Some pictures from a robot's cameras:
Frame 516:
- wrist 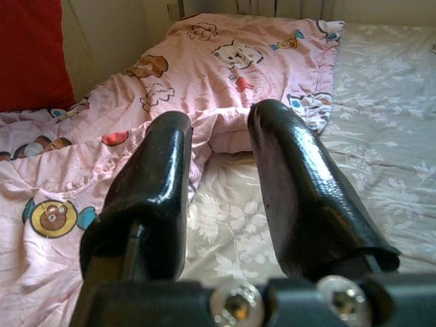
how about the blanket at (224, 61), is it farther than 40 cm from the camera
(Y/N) Y
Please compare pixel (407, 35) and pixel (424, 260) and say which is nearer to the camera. Pixel (424, 260), it seems.
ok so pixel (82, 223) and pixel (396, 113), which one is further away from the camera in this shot Pixel (396, 113), it's more distant.
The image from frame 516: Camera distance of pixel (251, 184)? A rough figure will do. 55 cm from the camera.
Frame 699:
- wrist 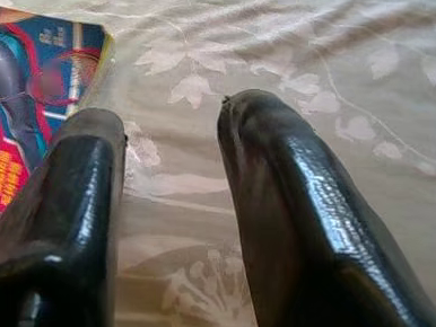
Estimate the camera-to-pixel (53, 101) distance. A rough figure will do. 28 cm, roughly.
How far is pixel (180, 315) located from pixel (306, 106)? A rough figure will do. About 16 cm apart.
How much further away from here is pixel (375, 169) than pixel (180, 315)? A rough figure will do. Pixel (375, 169) is 5 cm farther back.
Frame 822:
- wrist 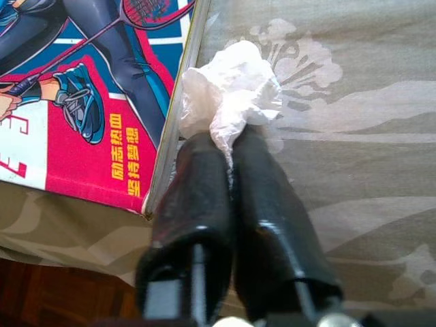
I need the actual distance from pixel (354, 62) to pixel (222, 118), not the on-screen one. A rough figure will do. My estimate is 6 cm.
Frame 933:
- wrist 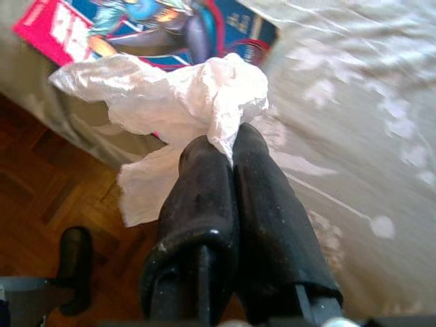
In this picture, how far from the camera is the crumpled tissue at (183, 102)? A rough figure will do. It's about 10 cm away.
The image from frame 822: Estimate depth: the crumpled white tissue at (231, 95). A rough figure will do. Roughly 10 cm from the viewpoint.
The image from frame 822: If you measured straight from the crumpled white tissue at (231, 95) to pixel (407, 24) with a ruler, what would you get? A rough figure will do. It's about 7 cm.
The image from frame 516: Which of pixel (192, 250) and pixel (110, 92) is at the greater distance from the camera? Pixel (110, 92) lies farther out.
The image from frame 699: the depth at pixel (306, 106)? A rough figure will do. Roughly 32 cm.
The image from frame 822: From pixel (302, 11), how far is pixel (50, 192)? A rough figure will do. Best guess: 13 cm.
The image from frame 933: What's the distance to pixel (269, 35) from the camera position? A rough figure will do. It's roughly 25 cm from the lens.
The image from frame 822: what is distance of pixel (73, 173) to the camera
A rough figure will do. Roughly 11 cm.
